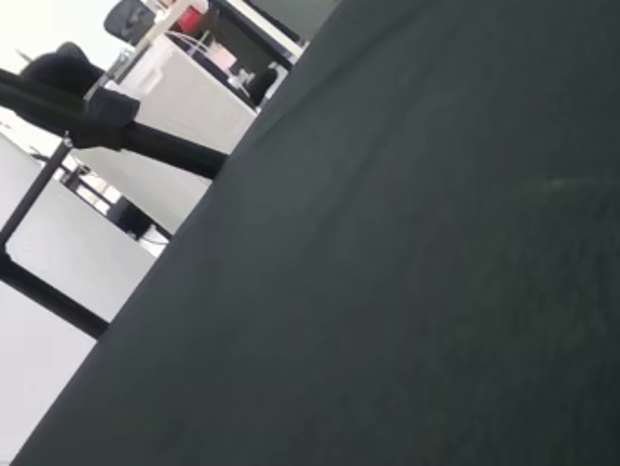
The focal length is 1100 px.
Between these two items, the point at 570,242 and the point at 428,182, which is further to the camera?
the point at 428,182

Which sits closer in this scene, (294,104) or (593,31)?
(593,31)

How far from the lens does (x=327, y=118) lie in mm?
513

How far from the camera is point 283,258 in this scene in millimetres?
403

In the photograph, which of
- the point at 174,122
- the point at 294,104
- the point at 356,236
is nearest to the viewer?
the point at 356,236

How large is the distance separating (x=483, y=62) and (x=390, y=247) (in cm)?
8.8

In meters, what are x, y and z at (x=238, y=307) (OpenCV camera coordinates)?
(-0.027, 0.028, 0.409)

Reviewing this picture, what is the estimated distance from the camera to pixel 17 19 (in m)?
7.012

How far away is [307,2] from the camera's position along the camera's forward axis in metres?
2.300

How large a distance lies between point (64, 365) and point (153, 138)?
5.444 ft

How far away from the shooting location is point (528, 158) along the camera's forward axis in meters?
0.278

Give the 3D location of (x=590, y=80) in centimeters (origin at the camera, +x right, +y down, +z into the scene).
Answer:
(7.1, -3.9, 28.1)

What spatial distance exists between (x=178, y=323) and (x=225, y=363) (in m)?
0.104

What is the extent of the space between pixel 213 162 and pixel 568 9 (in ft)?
1.334

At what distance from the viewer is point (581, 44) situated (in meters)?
0.304

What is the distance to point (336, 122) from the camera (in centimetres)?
49.5

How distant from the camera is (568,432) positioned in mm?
182

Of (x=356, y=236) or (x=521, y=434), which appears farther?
(x=356, y=236)

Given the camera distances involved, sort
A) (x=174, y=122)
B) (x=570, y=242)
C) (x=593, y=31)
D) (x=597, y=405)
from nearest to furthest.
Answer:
(x=597, y=405)
(x=570, y=242)
(x=593, y=31)
(x=174, y=122)

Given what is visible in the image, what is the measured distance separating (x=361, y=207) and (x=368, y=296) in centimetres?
7.0

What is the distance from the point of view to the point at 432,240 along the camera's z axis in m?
0.292

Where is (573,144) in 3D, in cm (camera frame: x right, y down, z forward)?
(6.2, -2.1, 26.1)

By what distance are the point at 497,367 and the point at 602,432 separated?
4.3 centimetres
